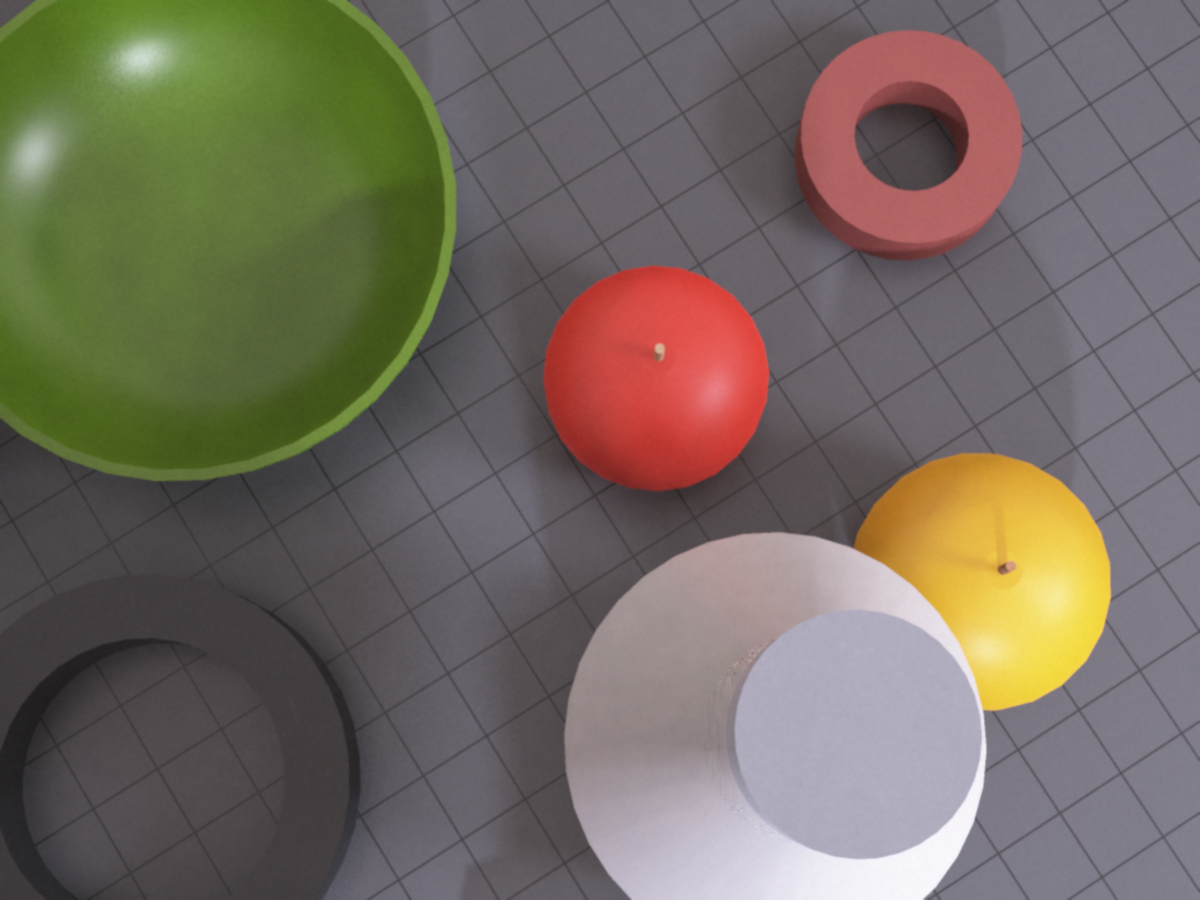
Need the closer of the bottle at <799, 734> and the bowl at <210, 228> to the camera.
The bottle.
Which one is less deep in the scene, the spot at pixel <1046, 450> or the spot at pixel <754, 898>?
The spot at pixel <754, 898>.
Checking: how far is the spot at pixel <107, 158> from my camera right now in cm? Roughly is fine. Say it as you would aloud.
Fifty-five centimetres.
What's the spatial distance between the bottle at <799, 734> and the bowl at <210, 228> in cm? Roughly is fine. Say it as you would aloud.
Thirty-six centimetres.
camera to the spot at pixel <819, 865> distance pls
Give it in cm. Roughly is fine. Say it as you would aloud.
Thirty centimetres.
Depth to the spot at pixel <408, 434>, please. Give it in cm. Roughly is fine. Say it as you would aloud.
Fifty-four centimetres.
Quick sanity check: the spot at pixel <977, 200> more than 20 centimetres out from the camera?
Yes.
